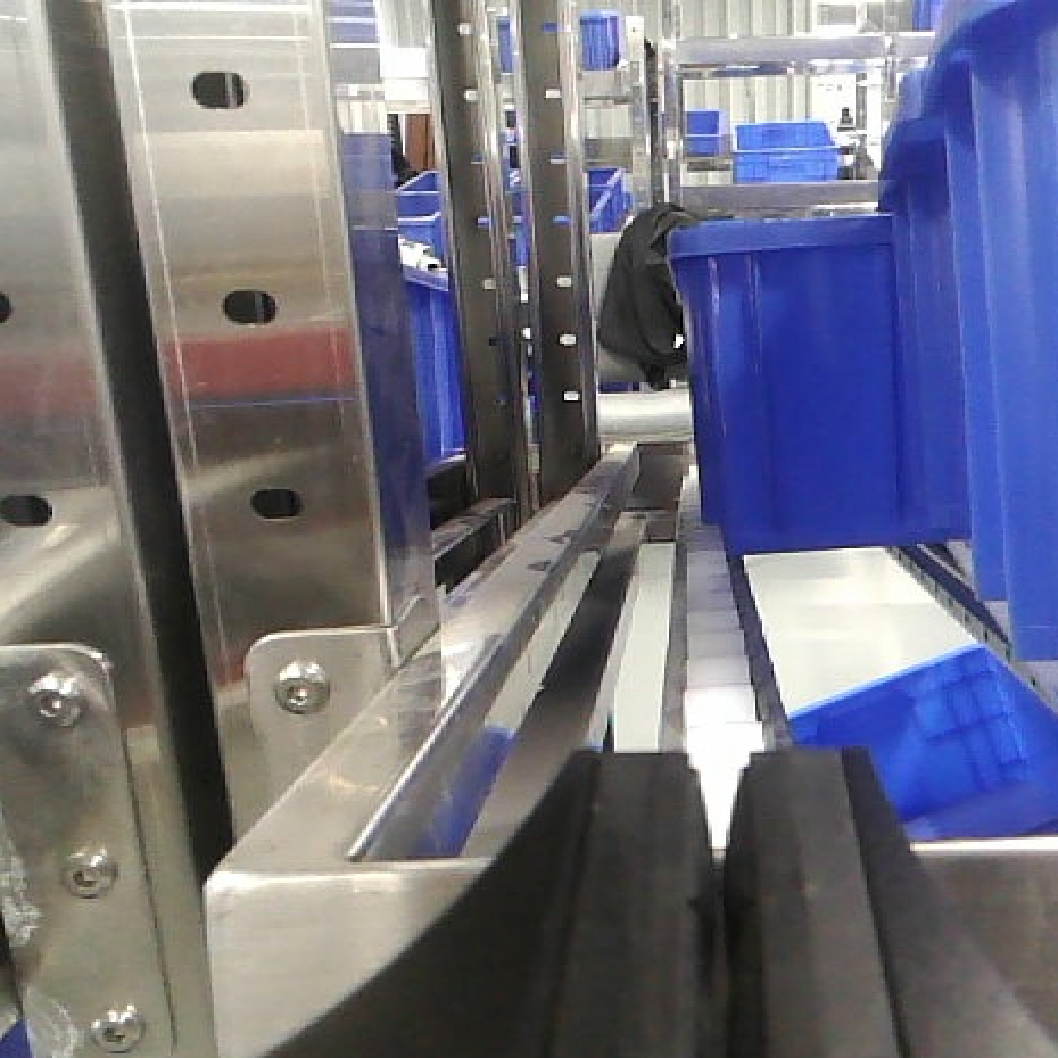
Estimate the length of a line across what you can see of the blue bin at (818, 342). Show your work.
Actual size ≈ 17.0 cm
Opposite edges: (809, 221), (834, 547)
Apparent size = √((834 - 809)² + (547 - 221)²) = 327 px
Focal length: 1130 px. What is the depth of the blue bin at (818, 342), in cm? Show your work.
Distance from the camera = focal length · actual size / apparent size = 1130 · 17.0 / 327 = 58.7 cm
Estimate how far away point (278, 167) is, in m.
0.267
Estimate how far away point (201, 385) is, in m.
0.279
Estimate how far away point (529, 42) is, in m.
0.914
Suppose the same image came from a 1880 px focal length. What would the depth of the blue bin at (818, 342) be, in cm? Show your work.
Distance from the camera = focal length · actual size / apparent size = 1880 · 17.0 / 327 = 97.7 cm
